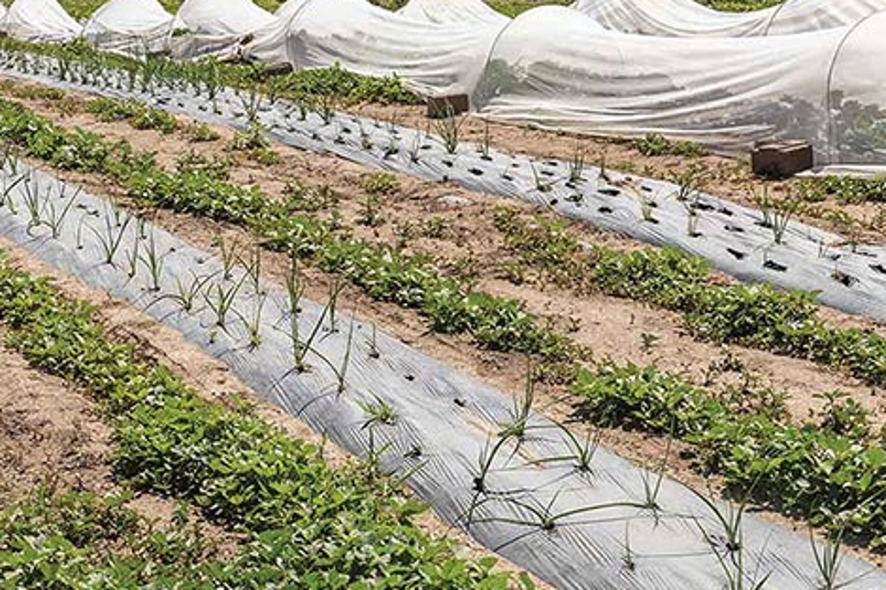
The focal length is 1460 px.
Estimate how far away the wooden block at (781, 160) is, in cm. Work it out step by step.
Opposite edges: (749, 162), (814, 159)
Real size ~ 34.5 cm
Size in pixels = sqrt((814 - 749)**2 + (162 - 159)**2) = 65 px
Distance from the camera = focal length * real size / size in pixels = 1460 * 34.5 / 65 = 774.9 cm
